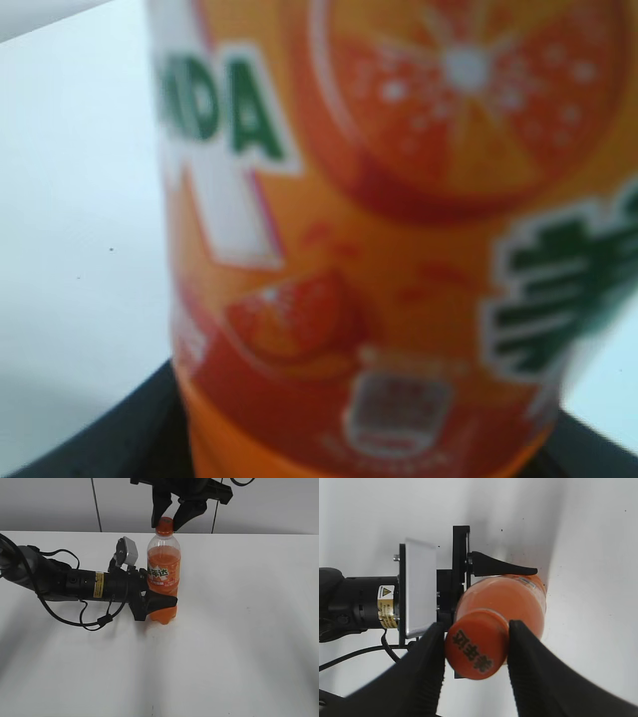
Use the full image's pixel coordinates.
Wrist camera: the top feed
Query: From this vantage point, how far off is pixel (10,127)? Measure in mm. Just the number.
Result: 323
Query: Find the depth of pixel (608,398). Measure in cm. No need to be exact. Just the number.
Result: 21
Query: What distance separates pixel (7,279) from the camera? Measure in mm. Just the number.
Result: 217
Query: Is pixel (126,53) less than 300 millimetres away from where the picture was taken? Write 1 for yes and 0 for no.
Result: 0
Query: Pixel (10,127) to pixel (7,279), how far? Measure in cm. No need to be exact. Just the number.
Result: 15
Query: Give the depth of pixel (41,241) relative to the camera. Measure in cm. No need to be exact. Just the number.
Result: 24
